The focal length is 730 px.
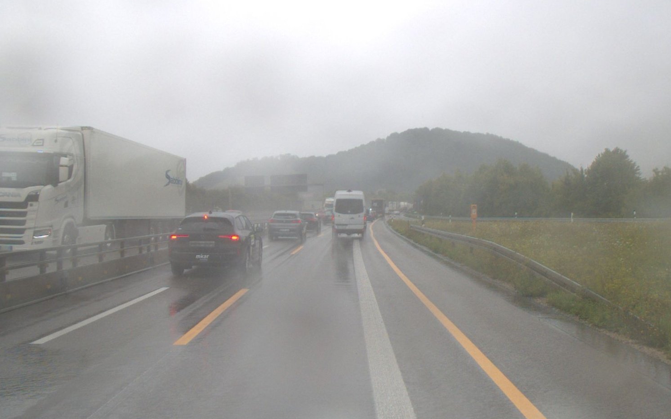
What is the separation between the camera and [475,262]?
21.0 meters

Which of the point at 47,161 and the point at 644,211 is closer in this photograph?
the point at 47,161

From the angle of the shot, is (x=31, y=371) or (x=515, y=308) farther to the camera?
(x=515, y=308)

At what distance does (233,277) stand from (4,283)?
5.58 m

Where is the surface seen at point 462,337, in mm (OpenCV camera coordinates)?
(1568, 1497, 8906)

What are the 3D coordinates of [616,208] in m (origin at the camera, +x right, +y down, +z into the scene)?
(27.27, -0.10, 69.54)

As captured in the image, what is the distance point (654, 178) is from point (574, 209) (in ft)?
35.1

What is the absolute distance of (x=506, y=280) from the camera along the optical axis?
1700 centimetres

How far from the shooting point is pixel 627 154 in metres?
73.8

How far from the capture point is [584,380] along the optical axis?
6700 mm

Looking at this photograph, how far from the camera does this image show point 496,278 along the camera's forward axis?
17.6 m

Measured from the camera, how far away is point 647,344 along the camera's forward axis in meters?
8.78

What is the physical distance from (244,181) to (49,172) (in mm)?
11022

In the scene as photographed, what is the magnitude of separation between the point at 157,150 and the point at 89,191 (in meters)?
8.35

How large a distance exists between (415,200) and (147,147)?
92.3 feet

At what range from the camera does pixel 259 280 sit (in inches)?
640

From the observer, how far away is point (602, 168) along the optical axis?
236 ft

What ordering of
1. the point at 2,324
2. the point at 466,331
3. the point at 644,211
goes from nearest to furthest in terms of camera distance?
the point at 466,331
the point at 2,324
the point at 644,211

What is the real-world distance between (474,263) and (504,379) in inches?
590

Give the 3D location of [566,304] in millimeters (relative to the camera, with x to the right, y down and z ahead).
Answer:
(3893, 1526, 12103)

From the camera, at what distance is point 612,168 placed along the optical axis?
70.7 m

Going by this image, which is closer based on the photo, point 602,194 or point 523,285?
point 523,285

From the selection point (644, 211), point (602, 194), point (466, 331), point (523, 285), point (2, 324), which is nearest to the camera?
point (466, 331)
